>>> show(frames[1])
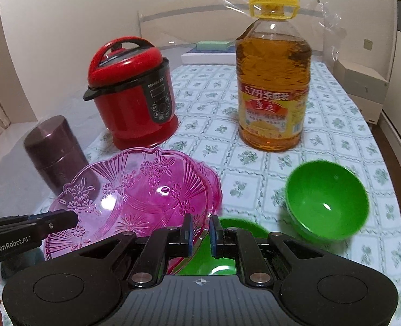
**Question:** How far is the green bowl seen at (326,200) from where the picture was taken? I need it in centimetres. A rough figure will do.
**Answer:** 31

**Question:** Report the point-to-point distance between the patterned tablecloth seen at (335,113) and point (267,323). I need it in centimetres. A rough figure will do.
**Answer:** 68

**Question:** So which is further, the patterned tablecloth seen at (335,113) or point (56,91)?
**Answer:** point (56,91)

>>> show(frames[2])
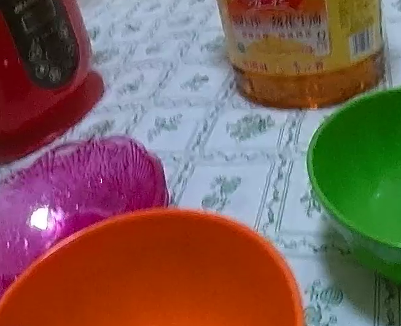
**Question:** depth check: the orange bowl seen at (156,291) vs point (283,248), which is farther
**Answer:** point (283,248)

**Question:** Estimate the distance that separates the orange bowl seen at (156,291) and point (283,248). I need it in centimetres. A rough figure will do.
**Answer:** 12

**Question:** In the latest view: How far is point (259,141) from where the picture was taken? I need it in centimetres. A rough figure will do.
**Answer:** 42

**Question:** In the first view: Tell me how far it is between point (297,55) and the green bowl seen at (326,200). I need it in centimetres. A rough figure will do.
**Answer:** 28

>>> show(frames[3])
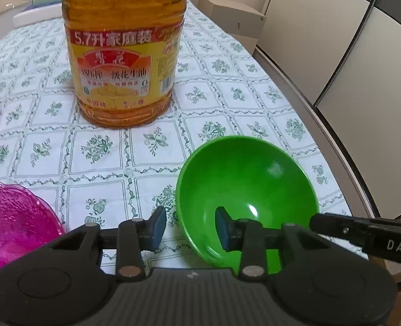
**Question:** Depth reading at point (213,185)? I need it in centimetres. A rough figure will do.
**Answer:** 22

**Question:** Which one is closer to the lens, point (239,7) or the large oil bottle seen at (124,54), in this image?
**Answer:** large oil bottle seen at (124,54)

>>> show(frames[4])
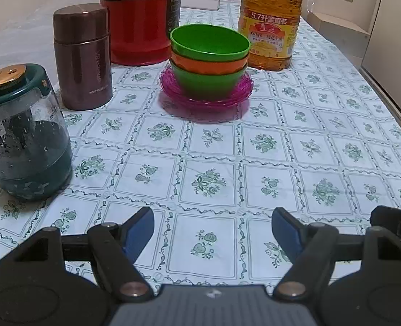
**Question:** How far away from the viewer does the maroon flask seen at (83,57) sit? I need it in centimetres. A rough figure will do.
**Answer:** 42

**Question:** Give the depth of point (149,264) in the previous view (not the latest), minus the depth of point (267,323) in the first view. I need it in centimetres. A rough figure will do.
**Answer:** 16

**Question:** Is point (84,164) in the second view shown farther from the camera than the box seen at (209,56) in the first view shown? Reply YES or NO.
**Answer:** NO

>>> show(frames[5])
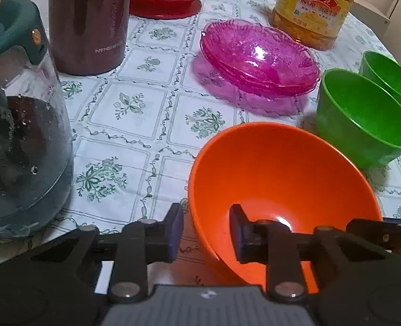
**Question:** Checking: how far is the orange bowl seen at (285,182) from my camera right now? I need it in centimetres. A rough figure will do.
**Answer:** 23

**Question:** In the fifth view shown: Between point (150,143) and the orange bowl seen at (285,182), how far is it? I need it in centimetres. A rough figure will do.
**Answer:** 14

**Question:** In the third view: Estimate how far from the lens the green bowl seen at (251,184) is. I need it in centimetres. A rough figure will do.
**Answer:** 24

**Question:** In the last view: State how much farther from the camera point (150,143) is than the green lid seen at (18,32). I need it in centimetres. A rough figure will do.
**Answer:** 18

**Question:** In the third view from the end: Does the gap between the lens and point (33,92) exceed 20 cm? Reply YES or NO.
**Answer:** YES

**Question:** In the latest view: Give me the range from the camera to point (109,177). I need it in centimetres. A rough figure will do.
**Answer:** 25

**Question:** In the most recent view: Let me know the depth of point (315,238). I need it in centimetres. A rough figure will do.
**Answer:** 9

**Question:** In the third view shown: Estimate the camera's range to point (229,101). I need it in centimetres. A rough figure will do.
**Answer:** 38

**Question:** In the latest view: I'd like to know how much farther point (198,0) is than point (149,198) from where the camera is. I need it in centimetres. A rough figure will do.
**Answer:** 29

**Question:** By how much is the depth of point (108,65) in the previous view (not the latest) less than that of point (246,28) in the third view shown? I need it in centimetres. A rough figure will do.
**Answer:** 77

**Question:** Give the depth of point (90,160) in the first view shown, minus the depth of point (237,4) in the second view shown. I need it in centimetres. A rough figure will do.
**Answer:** 10

